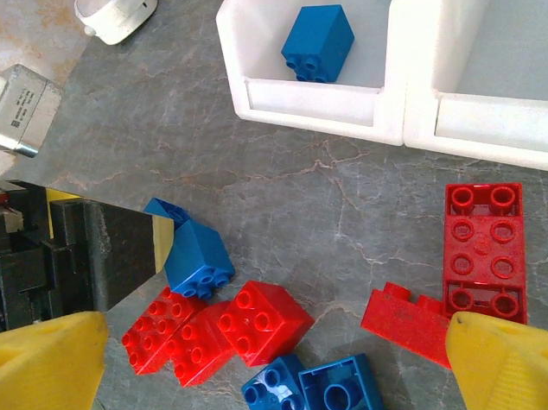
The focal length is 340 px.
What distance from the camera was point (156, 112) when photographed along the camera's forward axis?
0.35 metres

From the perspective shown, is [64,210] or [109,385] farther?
[109,385]

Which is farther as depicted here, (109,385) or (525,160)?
(109,385)

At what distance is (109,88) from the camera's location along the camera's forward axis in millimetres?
411

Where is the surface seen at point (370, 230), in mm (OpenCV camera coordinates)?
(57, 15, 199)

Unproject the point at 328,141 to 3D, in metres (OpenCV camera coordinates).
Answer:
(0.037, -0.044, 0.233)

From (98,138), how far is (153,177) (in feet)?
0.41

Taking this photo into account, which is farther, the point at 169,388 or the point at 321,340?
the point at 169,388

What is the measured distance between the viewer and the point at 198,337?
212mm

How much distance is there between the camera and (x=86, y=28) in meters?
0.40

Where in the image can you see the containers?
[308, 105]

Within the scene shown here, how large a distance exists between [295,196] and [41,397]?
180mm

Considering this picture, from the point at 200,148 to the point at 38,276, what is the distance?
0.17 meters

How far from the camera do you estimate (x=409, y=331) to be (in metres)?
0.14

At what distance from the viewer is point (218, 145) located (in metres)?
0.28

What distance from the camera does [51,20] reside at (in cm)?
50.4

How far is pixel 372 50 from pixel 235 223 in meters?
0.16

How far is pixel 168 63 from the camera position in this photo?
1.188 ft
